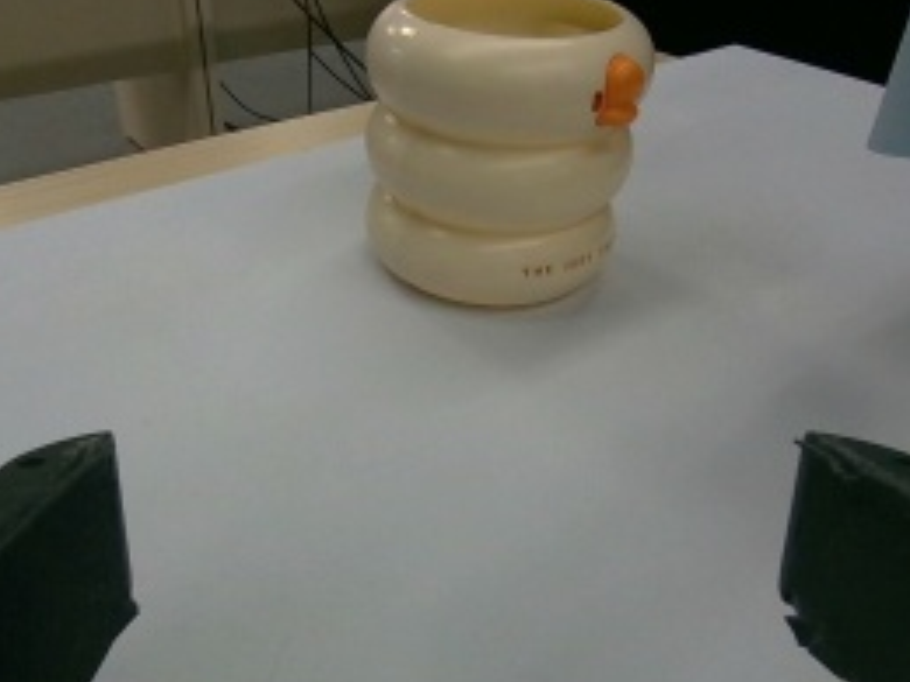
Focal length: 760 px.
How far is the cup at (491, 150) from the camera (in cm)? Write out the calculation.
Actual span: about 9.8 cm
Opposite edges: (369, 150), (631, 150)
Span in pixels = 631 - 369 = 262 px
Distance = focal length * actual span / span in pixels = 760 * 9.8 / 262 = 28.4 cm
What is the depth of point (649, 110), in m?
0.495
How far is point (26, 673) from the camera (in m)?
0.075
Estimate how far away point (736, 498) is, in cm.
23.5
